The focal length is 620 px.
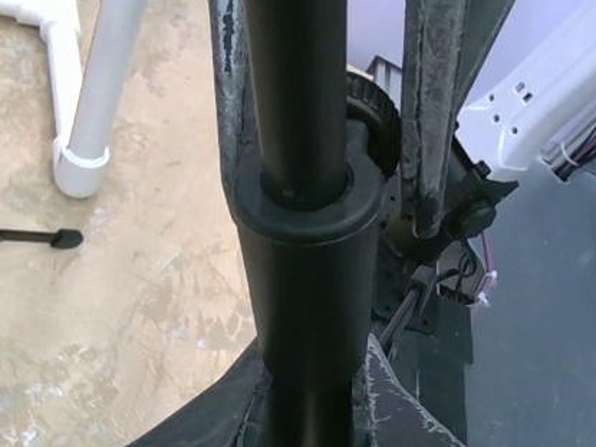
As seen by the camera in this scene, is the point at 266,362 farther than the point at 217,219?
No

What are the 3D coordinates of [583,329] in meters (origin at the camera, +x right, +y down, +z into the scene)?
(0.325, 0.121, 0.669)

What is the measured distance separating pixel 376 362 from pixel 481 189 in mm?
406

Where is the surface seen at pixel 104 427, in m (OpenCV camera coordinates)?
(-0.125, 0.132, 0.408)

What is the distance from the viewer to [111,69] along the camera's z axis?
40.5 cm

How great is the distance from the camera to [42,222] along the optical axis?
47.7 cm

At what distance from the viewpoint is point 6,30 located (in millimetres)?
573

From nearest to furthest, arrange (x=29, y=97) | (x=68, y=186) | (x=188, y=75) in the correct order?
(x=68, y=186) → (x=29, y=97) → (x=188, y=75)

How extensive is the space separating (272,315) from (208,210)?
0.46 meters

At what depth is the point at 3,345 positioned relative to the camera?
0.41 meters

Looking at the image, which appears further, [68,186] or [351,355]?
[68,186]

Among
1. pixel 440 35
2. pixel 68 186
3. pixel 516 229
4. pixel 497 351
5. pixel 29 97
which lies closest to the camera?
pixel 440 35

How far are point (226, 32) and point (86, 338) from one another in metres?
0.38

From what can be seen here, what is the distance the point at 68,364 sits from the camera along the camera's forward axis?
0.42m

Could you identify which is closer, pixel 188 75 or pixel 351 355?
pixel 351 355

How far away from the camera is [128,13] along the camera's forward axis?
0.38 metres

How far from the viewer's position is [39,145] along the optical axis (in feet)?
1.69

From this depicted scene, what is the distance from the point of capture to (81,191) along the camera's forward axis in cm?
48.7

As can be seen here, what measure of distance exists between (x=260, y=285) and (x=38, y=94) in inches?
20.47

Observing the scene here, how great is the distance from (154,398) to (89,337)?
6.2cm

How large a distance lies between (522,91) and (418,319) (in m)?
0.23

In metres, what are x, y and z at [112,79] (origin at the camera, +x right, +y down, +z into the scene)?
(-0.119, -0.092, 0.413)

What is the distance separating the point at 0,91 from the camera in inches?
20.97
